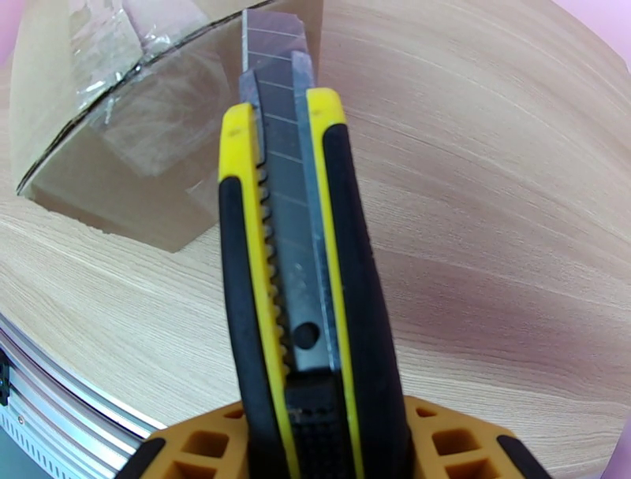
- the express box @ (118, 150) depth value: 3.8 in.
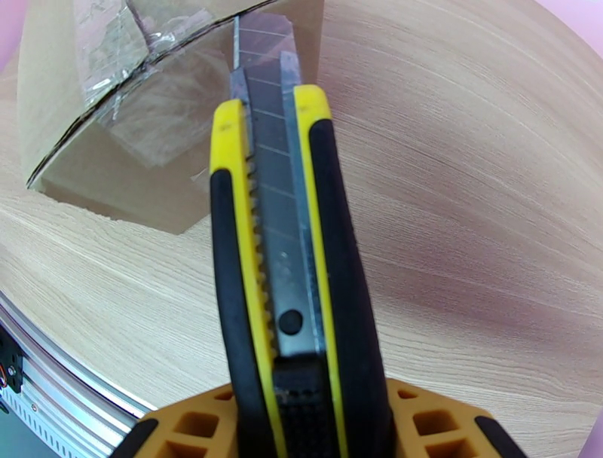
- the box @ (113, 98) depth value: 2.9 in.
